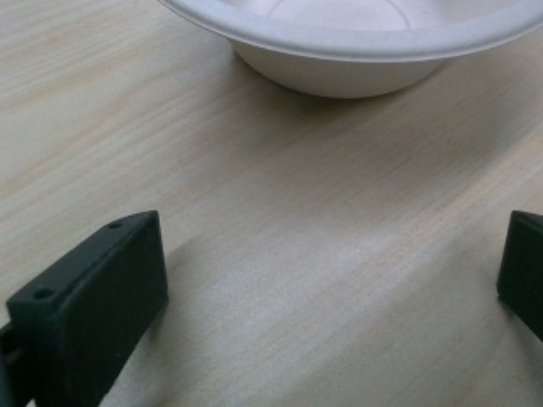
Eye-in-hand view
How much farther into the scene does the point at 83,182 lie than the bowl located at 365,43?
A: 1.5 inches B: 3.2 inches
A
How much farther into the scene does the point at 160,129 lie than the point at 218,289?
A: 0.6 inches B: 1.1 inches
B
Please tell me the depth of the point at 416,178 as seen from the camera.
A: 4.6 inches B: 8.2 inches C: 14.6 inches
A
